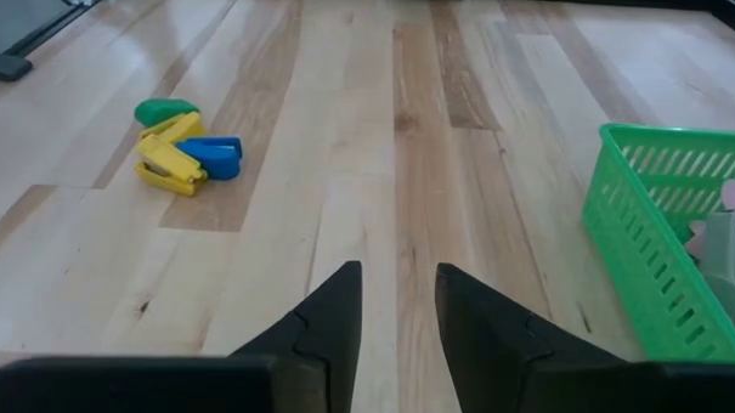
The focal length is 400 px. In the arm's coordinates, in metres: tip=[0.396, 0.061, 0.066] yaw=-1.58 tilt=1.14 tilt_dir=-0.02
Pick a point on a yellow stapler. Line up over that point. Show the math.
Yellow stapler: pixel (169, 170)
Going straight down, the gripper lands at: (380, 390)
Error right in the image ≈ -0.122 m
Error up in the image ≈ 0.113 m
Image right, in the arm's axes = (cos(yaw), sin(yaw)) = (cos(-1.58), sin(-1.58)) = (-0.009, -1.000)
Image up, in the arm's axes = (-sin(yaw), cos(yaw)) = (1.000, -0.009)
Move = error right × image right + error up × image up = -0.122 × (-0.009, -1.000) + 0.113 × (1.000, -0.009) = (0.114, 0.121) m
New position = tip + move = (0.396, 0.061) + (0.114, 0.121) = (0.510, 0.182) m
Distance to move = √(0.114² + 0.121²) = 0.166 m
Lined up before the move (within 0.02 m)? 0.166 ≥ 0.02, so no
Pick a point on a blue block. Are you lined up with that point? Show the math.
Blue block: pixel (218, 152)
Going straight down, the gripper lands at: (380, 390)
Error right in the image ≈ -0.097 m
Error up in the image ≈ 0.130 m
Image right, in the arm's axes = (cos(yaw), sin(yaw)) = (cos(-1.58), sin(-1.58)) = (-0.009, -1.000)
Image up, in the arm's axes = (-sin(yaw), cos(yaw)) = (1.000, -0.009)
Move = error right × image right + error up × image up = -0.097 × (-0.009, -1.000) + 0.130 × (1.000, -0.009) = (0.131, 0.096) m
New position = tip + move = (0.396, 0.061) + (0.131, 0.096) = (0.527, 0.157) m
Distance to move = √(0.131² + 0.096²) = 0.162 m
Lined up (within 0.02 m)? 0.162 ≥ 0.02, so no
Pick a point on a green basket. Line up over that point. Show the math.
Green basket: pixel (662, 170)
Going straight down, the gripper lands at: (380, 390)
Error right in the image ≈ 0.160 m
Error up in the image ≈ 0.109 m
Image right, in the arm's axes = (cos(yaw), sin(yaw)) = (cos(-1.58), sin(-1.58)) = (-0.009, -1.000)
Image up, in the arm's axes = (-sin(yaw), cos(yaw)) = (1.000, -0.009)
Move = error right × image right + error up × image up = 0.160 × (-0.009, -1.000) + 0.109 × (1.000, -0.009) = (0.108, -0.161) m
New position = tip + move = (0.396, 0.061) + (0.108, -0.161) = (0.504, -0.100) m
Distance to move = √(0.108² + (-0.161)²) = 0.194 m
Lined up before the move (within 0.02 m)? 0.194 ≥ 0.02, so no
